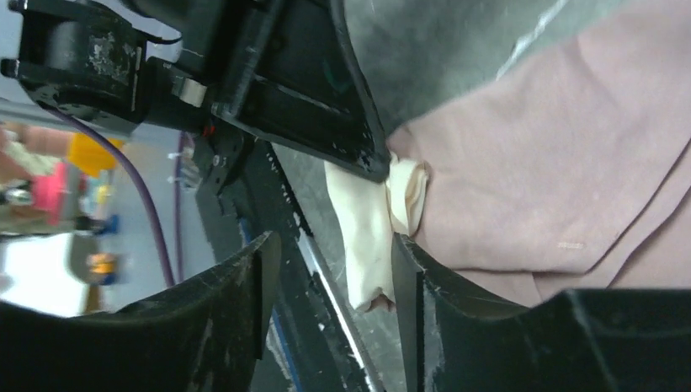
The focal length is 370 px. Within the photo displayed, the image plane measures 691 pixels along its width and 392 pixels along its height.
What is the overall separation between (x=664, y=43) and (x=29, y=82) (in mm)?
355

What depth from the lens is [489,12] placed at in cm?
16.5

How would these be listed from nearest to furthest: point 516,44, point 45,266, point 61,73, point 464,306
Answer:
point 464,306
point 516,44
point 61,73
point 45,266

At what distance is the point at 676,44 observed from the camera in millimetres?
115

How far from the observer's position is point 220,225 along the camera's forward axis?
339 millimetres

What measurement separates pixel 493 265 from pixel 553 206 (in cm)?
3.4

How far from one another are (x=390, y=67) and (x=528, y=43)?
76 millimetres

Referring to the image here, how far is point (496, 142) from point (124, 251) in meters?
0.639

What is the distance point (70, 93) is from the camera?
274 millimetres

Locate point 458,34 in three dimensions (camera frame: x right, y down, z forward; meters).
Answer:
(0.055, -0.079, 0.176)

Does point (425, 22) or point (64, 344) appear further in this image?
point (425, 22)

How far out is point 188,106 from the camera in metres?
0.341

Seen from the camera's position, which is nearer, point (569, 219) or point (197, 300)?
point (197, 300)

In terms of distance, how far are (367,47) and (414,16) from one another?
3.6cm

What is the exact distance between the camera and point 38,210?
1179 mm

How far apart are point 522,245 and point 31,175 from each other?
1517 mm

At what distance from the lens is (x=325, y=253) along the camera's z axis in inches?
9.17

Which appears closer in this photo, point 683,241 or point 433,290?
point 433,290

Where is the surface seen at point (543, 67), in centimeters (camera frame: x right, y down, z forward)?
(8.0, -5.2, 14.5)

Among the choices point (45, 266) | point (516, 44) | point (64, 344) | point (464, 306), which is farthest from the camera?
point (45, 266)

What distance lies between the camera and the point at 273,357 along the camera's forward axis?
25.4 cm

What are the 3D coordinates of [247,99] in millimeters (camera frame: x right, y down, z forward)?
(-42, -41, 157)

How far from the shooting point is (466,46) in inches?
6.77
